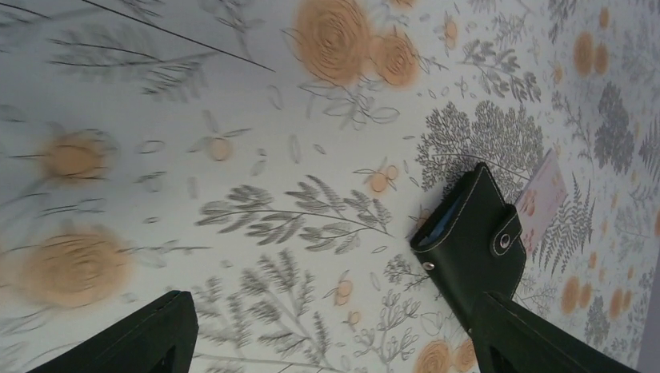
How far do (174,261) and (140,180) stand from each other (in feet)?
0.11

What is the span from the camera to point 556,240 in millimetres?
325

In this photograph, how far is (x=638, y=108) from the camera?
410mm

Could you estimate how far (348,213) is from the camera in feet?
0.60

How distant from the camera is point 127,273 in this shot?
0.13 m

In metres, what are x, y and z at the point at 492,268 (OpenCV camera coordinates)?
(0.111, 0.056, 0.236)

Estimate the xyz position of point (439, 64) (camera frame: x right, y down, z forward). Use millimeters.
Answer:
(66, -74, 209)

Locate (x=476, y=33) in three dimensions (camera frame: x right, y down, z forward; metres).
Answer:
(0.096, -0.101, 0.226)

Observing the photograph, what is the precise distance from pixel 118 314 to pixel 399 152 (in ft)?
0.50

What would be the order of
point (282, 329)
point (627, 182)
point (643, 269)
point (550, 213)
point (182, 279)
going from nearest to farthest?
point (182, 279), point (282, 329), point (550, 213), point (627, 182), point (643, 269)

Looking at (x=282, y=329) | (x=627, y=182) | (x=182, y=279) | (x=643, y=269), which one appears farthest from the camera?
(x=643, y=269)

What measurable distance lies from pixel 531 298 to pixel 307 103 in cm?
27.9

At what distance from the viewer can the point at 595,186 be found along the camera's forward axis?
36.3 centimetres

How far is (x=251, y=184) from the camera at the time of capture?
151 mm

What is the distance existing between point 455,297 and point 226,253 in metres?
0.15

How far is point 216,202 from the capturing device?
143 mm

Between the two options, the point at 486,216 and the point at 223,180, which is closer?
the point at 223,180

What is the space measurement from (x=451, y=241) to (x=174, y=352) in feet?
0.53

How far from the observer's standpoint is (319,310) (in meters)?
0.18

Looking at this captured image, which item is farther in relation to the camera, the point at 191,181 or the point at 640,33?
the point at 640,33

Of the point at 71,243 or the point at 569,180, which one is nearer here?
the point at 71,243

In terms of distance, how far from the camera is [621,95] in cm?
37.8

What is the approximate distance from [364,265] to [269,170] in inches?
3.11
